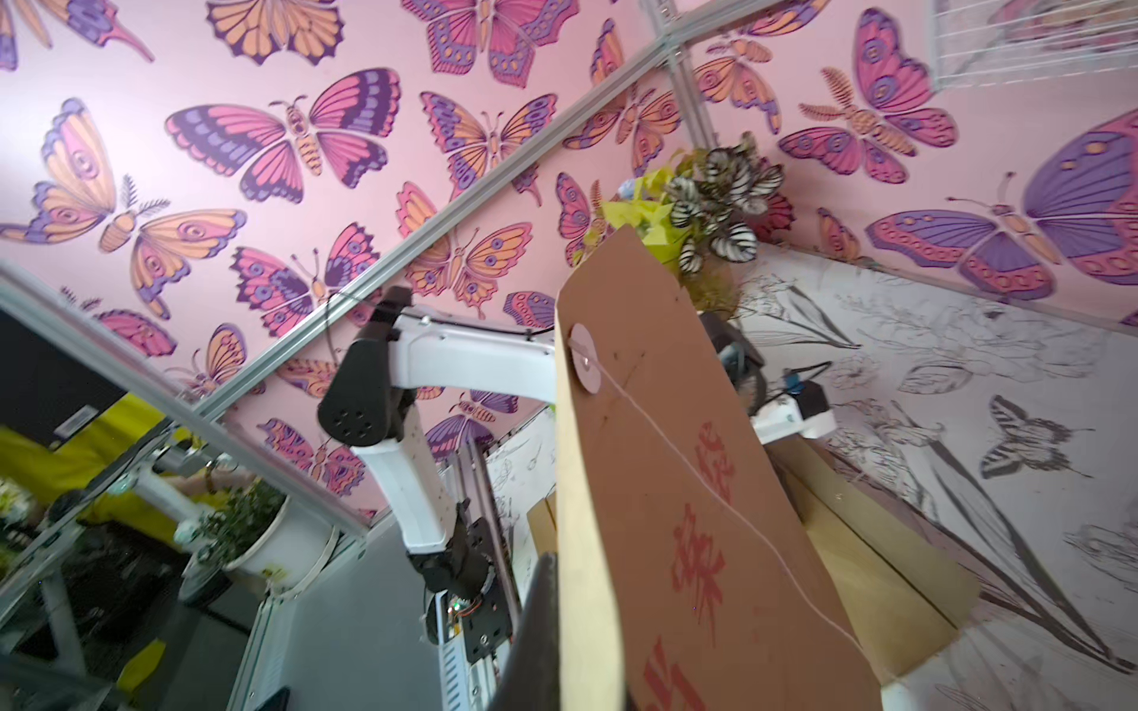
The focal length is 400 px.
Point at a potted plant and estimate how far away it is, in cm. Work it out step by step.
Position in the image: (262, 537)
Opposite edges: (215, 511), (310, 572)
Size in the image = √((310 − 215)² + (572 − 511)²) = 113 px
Actual size ≈ 22.3 cm
Depth = focal length × actual size ÷ size in the image = 400 × 22.3 ÷ 113 = 78.9 cm
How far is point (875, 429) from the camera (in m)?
0.466
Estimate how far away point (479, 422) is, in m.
0.889
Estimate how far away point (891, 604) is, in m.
0.358
